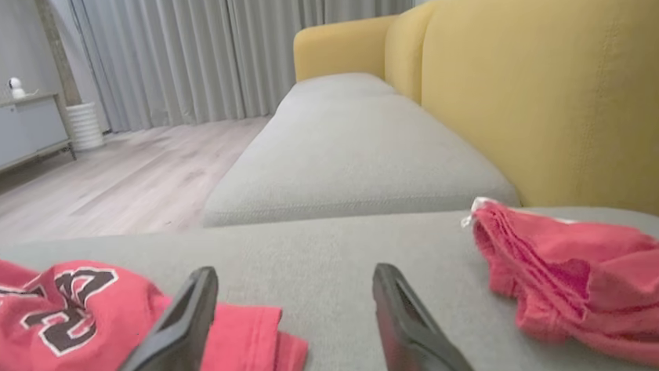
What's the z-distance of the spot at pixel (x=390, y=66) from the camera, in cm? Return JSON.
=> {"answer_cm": 237.9}
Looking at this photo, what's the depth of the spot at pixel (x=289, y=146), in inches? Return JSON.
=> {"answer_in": 35.4}
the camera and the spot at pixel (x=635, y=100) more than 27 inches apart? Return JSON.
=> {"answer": false}
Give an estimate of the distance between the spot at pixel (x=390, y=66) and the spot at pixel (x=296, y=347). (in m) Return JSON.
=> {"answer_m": 2.304}
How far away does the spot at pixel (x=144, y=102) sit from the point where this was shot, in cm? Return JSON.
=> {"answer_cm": 380.6}
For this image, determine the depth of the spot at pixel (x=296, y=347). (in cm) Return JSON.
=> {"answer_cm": 24.1}
